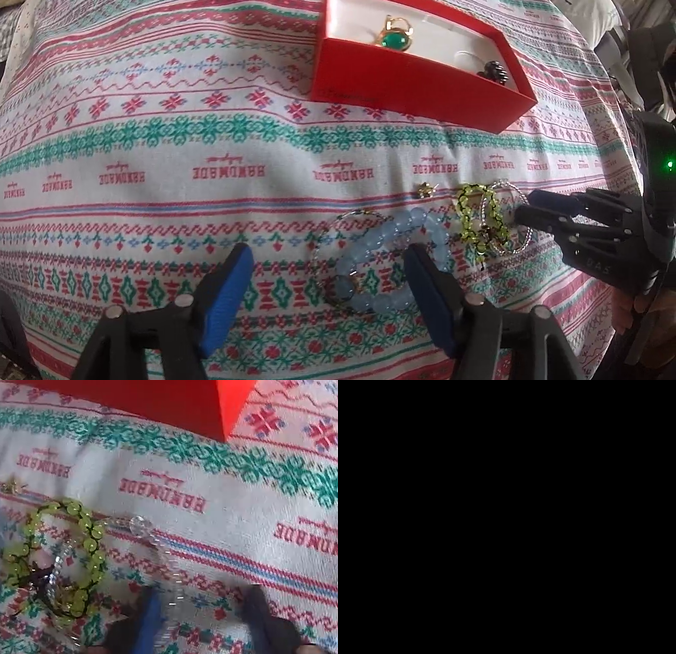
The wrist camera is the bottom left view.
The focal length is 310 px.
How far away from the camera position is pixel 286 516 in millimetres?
121

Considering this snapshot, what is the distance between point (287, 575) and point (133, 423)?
10.2cm

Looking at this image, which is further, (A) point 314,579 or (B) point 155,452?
(B) point 155,452

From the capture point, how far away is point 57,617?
0.132m

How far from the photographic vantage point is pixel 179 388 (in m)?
0.114

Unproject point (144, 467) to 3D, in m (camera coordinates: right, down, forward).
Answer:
(-0.011, -0.022, 0.141)

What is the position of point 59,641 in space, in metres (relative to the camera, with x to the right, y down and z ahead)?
(-0.050, 0.056, 0.128)

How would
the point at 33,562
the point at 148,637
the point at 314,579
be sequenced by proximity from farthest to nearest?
1. the point at 33,562
2. the point at 314,579
3. the point at 148,637

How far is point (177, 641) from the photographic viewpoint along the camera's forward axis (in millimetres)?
116

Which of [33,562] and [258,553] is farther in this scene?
[33,562]

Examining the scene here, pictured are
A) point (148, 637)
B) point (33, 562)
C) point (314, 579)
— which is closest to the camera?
point (148, 637)

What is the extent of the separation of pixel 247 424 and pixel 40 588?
12.3 centimetres

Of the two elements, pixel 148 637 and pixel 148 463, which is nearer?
pixel 148 637

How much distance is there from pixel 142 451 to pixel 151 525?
0.036 metres

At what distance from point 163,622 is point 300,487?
79mm

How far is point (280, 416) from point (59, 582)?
12.8 centimetres

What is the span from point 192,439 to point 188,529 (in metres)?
0.044

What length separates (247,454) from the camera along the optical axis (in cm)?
13.4

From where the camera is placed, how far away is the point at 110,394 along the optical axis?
145 millimetres

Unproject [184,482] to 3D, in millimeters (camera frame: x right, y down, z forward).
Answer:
(7, -15, 134)

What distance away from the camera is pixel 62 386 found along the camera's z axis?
0.532 ft

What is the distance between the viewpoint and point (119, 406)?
153mm

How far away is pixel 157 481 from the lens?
0.137 meters
